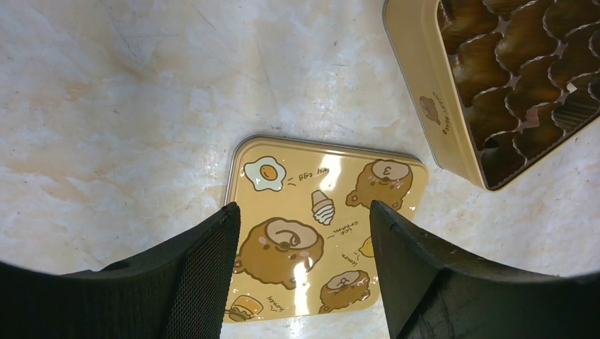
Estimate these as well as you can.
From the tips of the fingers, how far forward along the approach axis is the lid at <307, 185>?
About 73 mm.

